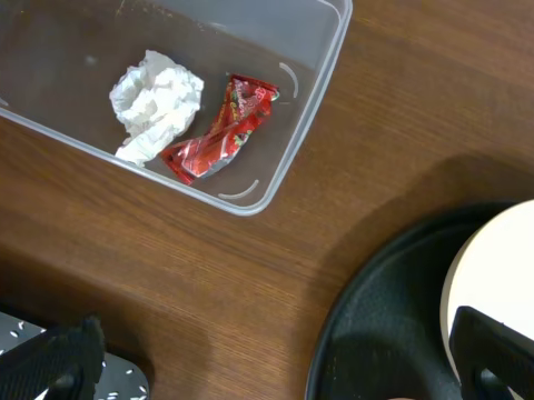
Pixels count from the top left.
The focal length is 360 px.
Operator: How far forward along the tool axis does the red snack wrapper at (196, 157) sit relative to the gripper's fingertips?
Robot: 21.2 centimeters
Operator: is the gripper right of the red snack wrapper
True or false?
Robot: true
